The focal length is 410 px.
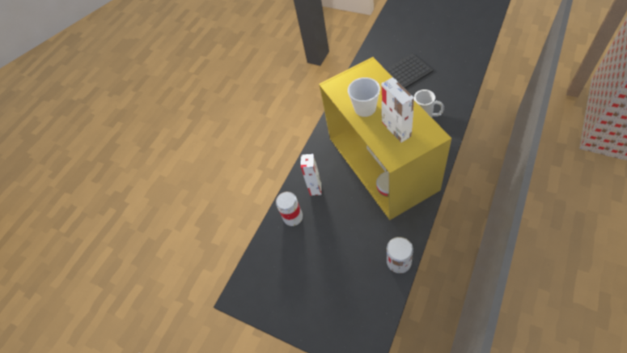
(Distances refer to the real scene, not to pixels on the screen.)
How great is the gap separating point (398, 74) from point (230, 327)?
1.401 m

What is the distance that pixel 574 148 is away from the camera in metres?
2.213

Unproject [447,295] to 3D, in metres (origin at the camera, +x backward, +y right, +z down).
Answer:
(-1.921, 0.631, 0.555)

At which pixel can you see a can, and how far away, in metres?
(399,255), 1.164 metres

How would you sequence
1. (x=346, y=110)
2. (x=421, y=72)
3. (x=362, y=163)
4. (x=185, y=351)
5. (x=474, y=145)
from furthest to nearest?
(x=474, y=145) > (x=185, y=351) > (x=421, y=72) > (x=362, y=163) > (x=346, y=110)

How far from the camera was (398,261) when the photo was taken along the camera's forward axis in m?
1.160

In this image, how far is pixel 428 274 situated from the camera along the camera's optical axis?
198.6 cm

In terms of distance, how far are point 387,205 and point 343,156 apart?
0.827ft

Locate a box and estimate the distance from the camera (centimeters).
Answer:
(397, 109), 105.0 centimeters

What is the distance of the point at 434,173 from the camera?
1.244 meters

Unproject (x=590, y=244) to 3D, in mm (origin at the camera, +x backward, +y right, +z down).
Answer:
(-1936, 1335, 324)

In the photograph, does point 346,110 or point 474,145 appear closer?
point 346,110

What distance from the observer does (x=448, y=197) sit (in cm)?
218.0

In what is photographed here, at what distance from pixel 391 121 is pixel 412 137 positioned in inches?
3.05

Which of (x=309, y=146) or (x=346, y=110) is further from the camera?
(x=309, y=146)

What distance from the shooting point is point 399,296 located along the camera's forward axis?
121.3 cm

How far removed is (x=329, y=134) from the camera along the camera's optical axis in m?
1.524

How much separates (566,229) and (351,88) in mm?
1487

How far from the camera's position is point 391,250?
1.175 meters
